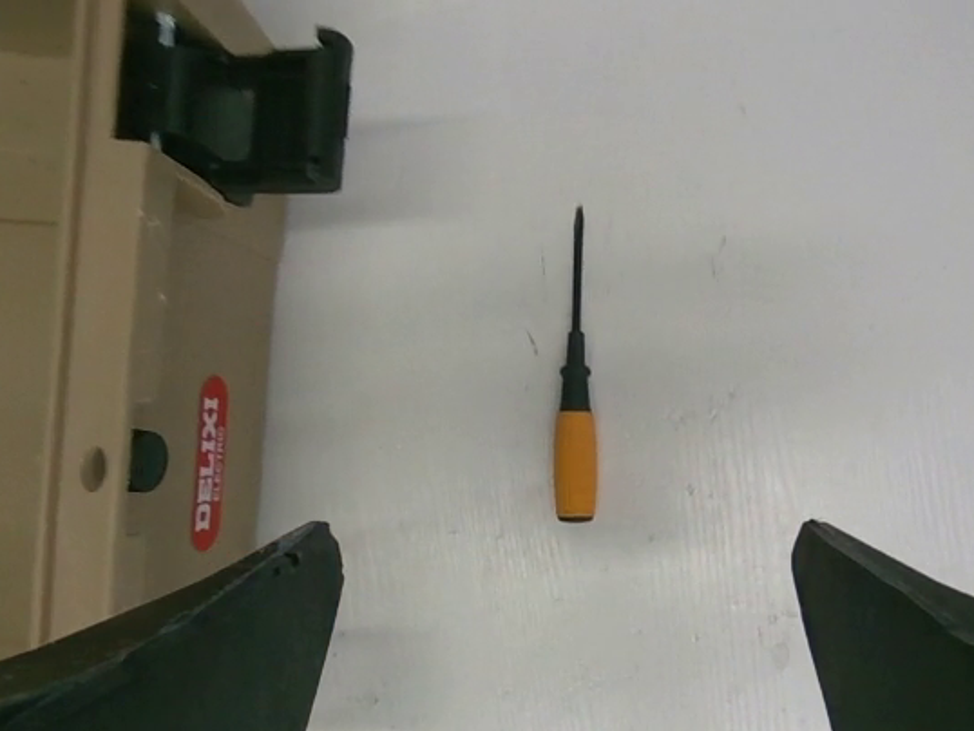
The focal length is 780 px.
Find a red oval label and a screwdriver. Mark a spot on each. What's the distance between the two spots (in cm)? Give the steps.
Red oval label: at (214, 389), depth: about 34.5 cm
Screwdriver: at (576, 469), depth: about 38.6 cm
Offset across the image: about 16.5 cm
Depth offset = 38.6 - 34.5 = 4.1 cm
Straight-line distance = sqrt(offset across the image^2 + depth offset^2) = sqrt(16.5^2 + 4.1^2) = 17.0 cm
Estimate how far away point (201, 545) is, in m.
0.345
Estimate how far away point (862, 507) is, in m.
0.398
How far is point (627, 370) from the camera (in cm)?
40.3
